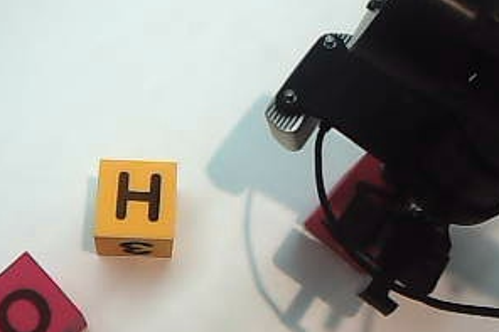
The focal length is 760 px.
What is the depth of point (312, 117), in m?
0.418
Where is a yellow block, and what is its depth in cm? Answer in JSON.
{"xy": [139, 191], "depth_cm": 48.1}
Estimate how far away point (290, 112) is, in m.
0.423
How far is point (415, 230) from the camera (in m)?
0.402
